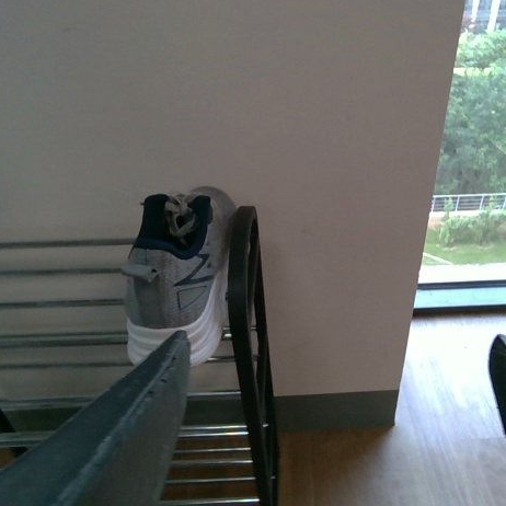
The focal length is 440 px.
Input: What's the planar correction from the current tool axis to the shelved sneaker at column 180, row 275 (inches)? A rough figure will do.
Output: left: 4in, then down: 5in
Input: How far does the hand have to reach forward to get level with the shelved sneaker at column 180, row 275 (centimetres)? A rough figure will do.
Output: around 21cm
